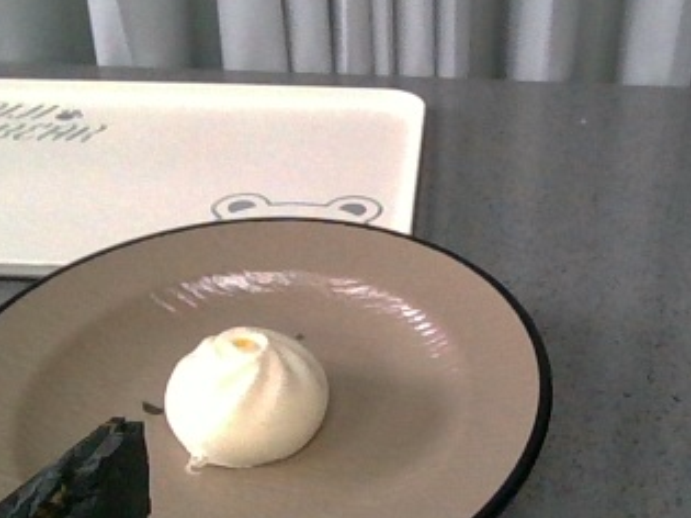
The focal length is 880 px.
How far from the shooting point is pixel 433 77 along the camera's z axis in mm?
717

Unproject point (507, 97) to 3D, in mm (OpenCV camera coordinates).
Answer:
(129, -128, 682)

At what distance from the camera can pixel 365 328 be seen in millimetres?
374

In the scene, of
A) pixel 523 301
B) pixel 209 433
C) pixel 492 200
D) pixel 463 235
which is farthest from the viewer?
pixel 492 200

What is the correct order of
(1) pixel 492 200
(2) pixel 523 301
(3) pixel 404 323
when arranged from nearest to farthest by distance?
(3) pixel 404 323
(2) pixel 523 301
(1) pixel 492 200

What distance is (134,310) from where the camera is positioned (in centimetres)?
37.6

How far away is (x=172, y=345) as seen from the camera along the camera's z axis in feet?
1.224

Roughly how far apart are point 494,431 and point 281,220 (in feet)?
0.518

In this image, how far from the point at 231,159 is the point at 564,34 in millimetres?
302

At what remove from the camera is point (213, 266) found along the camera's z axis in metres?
0.396

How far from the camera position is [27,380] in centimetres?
33.5

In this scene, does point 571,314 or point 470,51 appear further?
point 470,51

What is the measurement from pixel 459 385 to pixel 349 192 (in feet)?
0.761

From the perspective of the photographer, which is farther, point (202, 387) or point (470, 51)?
point (470, 51)

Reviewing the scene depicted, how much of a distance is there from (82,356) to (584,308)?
0.767 feet

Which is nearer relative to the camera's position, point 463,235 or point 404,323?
point 404,323

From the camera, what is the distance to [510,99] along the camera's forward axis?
2.224 feet

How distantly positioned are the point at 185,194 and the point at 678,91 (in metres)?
0.409

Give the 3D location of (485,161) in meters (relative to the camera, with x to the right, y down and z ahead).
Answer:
(0.094, -0.065, 0.577)

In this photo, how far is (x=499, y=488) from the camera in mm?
266

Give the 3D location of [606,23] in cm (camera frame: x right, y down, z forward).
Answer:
(21.8, -19.7, 71.1)

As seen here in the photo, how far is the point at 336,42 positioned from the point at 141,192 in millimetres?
254

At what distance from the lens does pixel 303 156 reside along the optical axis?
23.06 inches
